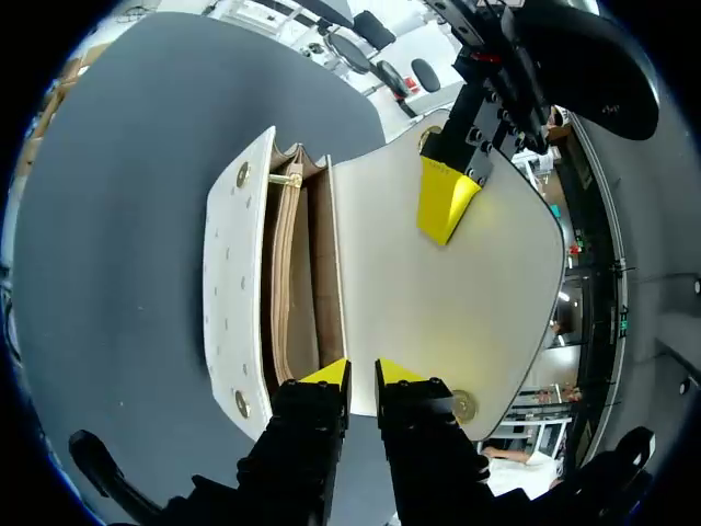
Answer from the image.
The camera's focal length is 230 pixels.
What distance separates the spot at pixel <352, 287> from the camera in centimeters?
Answer: Approximately 16.0 centimeters.
If I'm looking through this camera, how far away is the spot at pixel <306, 135> in centimeters?
Answer: That's 33.4 centimeters.
From the camera's point of view, is the spot at pixel <176, 270> or the spot at pixel <493, 293> farther away?
Answer: That would be the spot at pixel <176, 270>.
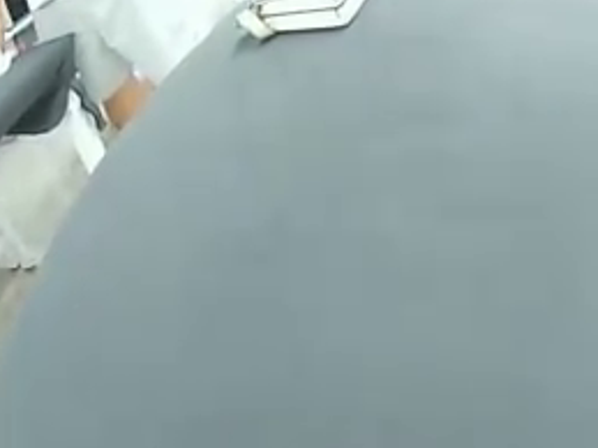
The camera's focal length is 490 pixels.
What distance separates the spot at pixel <566, 199> from the camera in centimeters?
Answer: Approximately 34.5 centimeters.
If I'm looking through this camera, how far away is the spot at pixel <532, 176> in centimeters?
Answer: That's 37.0 centimeters.
From the camera's point of view, is the spot at pixel <402, 269> or the spot at pixel <220, 42> farther away?
Answer: That would be the spot at pixel <220, 42>.
